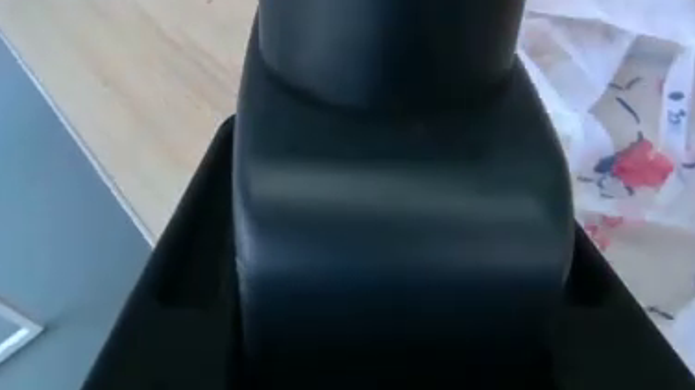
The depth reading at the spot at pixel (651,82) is 36.3 centimeters.
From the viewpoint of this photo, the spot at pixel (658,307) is 29.4 centimeters away.
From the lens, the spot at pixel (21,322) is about 154.8 centimeters away.
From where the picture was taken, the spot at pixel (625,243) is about 31.8 centimeters away.
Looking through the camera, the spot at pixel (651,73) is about 36.6 centimeters away.
